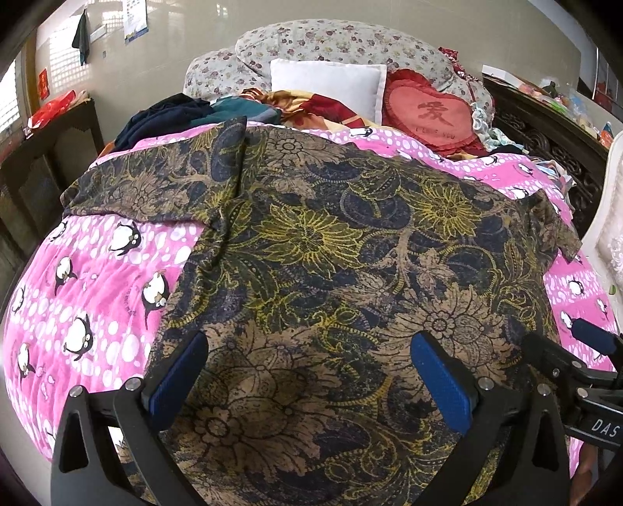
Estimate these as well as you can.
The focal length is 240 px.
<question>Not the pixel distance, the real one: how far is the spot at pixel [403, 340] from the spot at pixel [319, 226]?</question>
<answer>approx. 135 millimeters</answer>
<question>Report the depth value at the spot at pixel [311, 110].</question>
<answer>approx. 585 millimeters</answer>
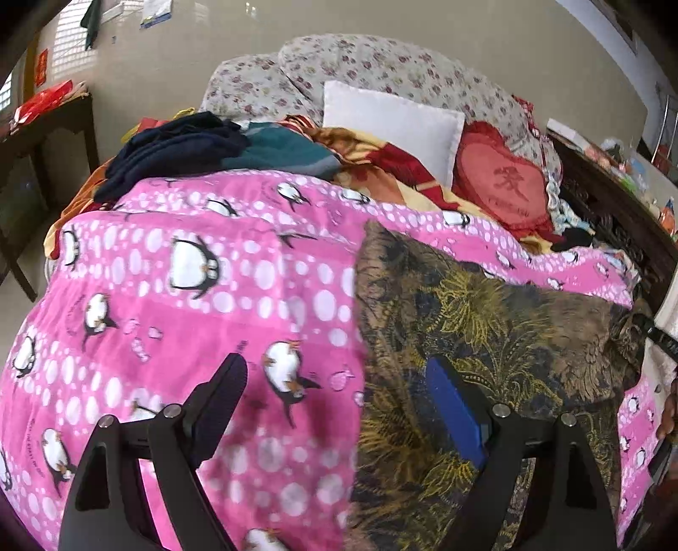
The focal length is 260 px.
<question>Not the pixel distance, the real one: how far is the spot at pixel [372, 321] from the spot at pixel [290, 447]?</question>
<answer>approx. 102 millimeters</answer>
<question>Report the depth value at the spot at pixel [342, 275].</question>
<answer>approx. 202 millimeters</answer>
